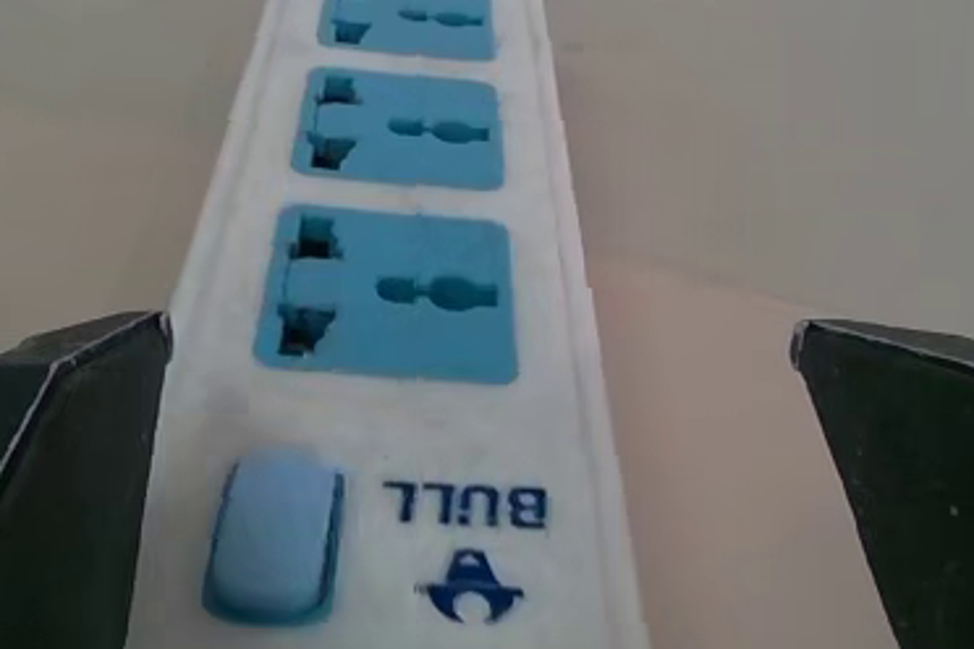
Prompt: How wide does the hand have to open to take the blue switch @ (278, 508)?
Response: 0.013 m

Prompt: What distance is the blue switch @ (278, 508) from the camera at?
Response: 0.112 m

